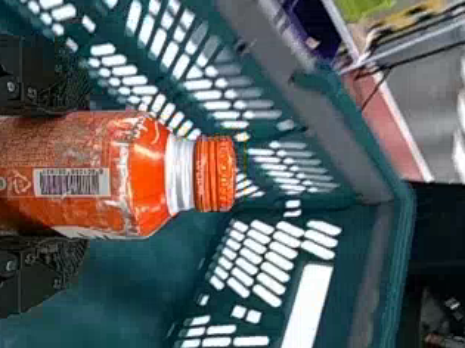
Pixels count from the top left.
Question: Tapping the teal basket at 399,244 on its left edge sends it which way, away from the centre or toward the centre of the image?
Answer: away from the centre

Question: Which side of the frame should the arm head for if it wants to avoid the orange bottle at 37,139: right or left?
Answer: right

